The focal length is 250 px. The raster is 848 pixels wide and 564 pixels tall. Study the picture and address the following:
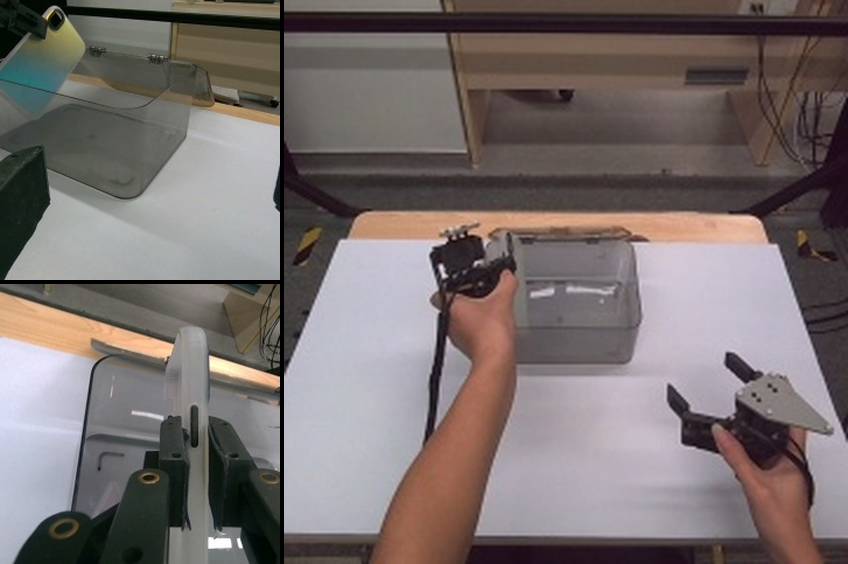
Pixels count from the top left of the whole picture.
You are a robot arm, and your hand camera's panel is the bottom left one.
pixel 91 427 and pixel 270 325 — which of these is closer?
pixel 91 427

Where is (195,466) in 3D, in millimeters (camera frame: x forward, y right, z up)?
(91, 20, -15)

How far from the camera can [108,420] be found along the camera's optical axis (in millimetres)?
242

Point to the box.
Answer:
(95, 394)

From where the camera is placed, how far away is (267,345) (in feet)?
5.398

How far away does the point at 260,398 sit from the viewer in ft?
0.679

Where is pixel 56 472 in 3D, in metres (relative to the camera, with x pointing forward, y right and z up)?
(0.213, -0.066, -0.039)

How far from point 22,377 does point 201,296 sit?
190.8 centimetres

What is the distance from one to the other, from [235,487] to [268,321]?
1603 mm

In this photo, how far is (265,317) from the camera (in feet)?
4.442

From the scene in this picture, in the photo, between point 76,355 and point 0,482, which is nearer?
point 0,482

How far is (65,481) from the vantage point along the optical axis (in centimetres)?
21.1

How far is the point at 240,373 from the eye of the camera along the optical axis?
1.318 feet

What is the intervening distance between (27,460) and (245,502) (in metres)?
0.185

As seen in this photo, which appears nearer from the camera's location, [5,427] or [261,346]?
[5,427]

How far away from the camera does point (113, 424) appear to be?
0.812ft

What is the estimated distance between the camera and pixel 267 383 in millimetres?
411

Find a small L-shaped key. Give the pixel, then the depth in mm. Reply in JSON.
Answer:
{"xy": [112, 454], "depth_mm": 235}

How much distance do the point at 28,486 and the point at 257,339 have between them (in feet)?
5.403
